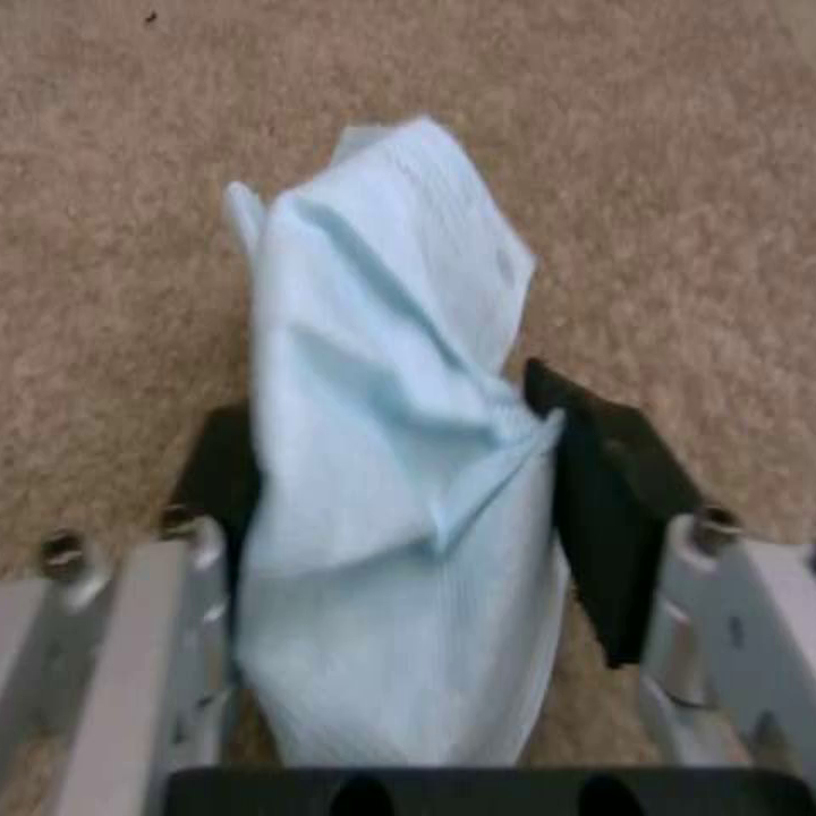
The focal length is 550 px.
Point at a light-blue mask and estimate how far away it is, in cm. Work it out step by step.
Position in the image: (397, 453)
Endpoints: (254, 446), (559, 439)
Size in pixels = sqrt((559 - 254)**2 + (446 - 439)**2) = 305 px
True size ~ 6.1 cm
Depth = focal length * true size / size in pixels = 550 * 6.1 / 305 = 11.0 cm
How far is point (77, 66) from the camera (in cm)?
20.6
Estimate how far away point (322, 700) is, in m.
0.091
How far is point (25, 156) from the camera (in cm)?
17.9
